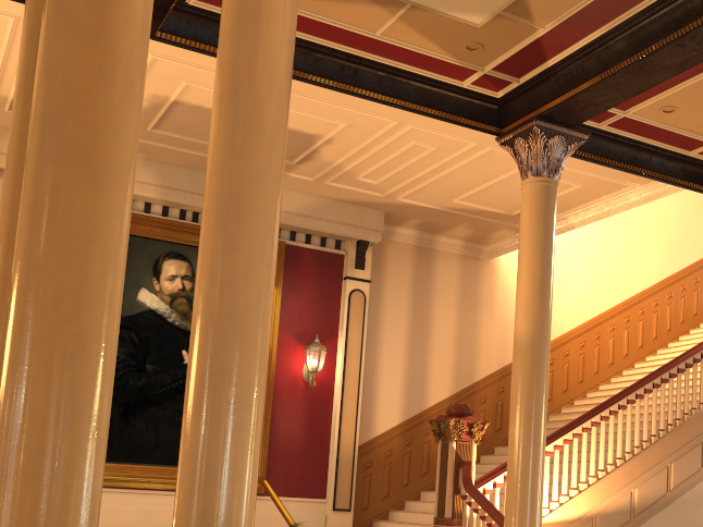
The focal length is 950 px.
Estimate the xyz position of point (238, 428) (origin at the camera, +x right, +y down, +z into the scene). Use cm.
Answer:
(-47, 71, 407)

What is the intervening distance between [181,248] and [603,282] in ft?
23.9

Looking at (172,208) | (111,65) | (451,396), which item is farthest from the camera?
(451,396)

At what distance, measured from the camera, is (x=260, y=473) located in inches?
488

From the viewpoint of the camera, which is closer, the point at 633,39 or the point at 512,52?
the point at 633,39

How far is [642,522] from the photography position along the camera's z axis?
1062cm

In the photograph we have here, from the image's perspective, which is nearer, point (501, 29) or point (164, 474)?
point (501, 29)

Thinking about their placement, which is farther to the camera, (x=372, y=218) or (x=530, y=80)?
(x=372, y=218)

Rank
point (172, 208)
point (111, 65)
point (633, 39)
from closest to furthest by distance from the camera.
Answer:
point (111, 65) → point (633, 39) → point (172, 208)

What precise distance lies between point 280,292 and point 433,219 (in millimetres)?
2496

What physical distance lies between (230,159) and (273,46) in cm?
57

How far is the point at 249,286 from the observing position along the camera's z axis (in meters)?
4.22

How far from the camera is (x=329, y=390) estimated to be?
1311cm

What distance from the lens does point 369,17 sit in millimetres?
8187

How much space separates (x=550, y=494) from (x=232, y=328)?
25.4 feet

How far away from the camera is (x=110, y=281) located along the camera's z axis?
10.4 feet

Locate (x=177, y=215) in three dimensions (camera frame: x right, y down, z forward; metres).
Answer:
(-2.25, -0.60, 12.73)

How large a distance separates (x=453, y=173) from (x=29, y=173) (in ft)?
29.7

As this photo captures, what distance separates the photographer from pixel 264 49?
14.7ft

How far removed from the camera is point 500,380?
576 inches

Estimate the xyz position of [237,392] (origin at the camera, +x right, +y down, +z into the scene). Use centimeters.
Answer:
(-48, 56, 409)

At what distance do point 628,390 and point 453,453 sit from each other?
2.59 m

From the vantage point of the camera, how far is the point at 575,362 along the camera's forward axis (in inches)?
603
